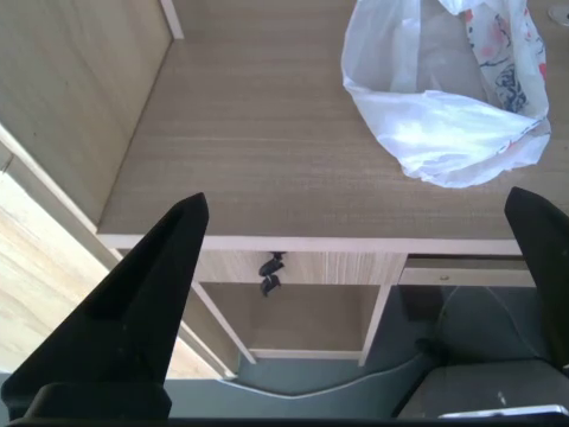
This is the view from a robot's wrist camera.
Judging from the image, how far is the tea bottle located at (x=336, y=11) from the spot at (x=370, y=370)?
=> not in view
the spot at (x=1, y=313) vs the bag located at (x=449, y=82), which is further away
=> the spot at (x=1, y=313)
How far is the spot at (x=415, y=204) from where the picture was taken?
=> approximately 0.402 m
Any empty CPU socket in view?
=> no
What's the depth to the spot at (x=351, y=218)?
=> approximately 0.398 m
